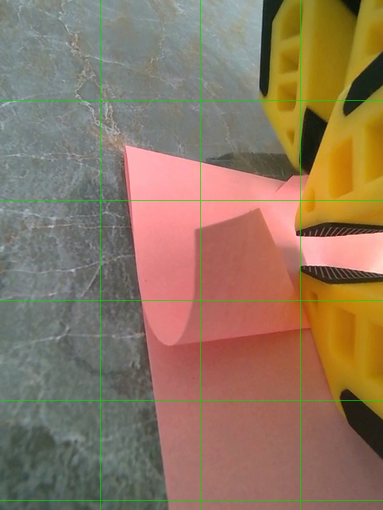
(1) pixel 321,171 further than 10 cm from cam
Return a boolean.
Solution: false
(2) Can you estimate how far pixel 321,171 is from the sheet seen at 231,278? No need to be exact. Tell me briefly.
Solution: Roughly 3 cm in a straight line.
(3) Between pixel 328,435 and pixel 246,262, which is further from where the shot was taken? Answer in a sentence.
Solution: It would be pixel 246,262.
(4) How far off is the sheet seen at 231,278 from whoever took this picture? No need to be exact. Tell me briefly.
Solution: Looks like 8 cm.
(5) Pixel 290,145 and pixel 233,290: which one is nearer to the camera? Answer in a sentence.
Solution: Pixel 233,290 is nearer the lens.
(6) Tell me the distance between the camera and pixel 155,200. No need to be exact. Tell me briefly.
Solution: Depth: 9 cm.
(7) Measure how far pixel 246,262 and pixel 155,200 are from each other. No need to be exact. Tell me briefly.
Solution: About 3 cm apart.
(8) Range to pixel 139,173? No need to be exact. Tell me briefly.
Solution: 9 cm from the camera.
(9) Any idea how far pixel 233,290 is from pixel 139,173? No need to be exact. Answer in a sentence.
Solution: That's roughly 4 cm.
